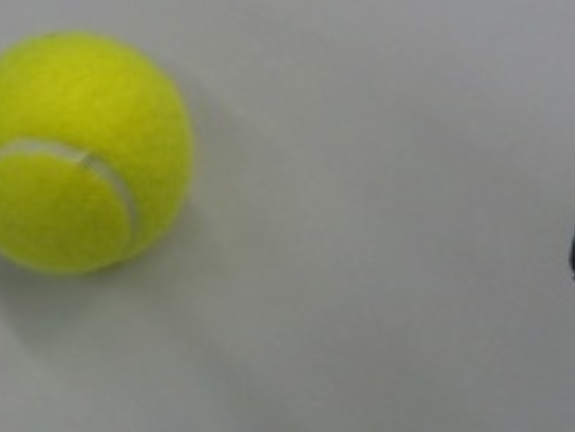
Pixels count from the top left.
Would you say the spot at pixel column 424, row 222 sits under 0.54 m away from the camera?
yes
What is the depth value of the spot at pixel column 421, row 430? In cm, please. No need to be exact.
about 19 cm
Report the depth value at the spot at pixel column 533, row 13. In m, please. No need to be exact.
about 0.27 m
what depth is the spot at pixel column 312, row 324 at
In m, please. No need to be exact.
about 0.20 m
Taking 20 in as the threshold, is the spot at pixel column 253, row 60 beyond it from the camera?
no
